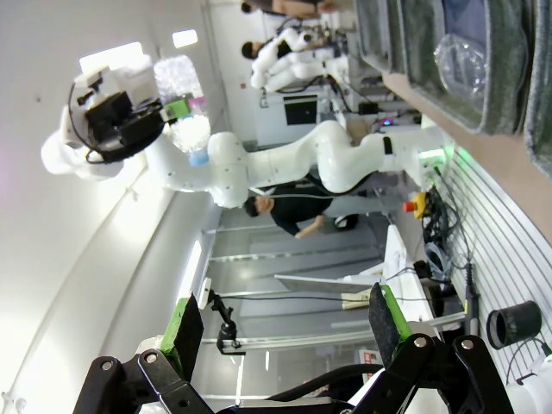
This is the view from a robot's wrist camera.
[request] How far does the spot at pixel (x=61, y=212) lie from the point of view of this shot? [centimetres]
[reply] 174.6 cm.
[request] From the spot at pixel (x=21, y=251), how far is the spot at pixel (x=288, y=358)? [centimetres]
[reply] 270.1 cm.
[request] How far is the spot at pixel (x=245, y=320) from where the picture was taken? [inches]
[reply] 148.0 in.
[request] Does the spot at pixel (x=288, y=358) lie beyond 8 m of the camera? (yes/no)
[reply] No.
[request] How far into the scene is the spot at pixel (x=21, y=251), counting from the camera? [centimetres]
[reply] 139.4 cm.
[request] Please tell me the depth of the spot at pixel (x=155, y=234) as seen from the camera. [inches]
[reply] 116.2 in.
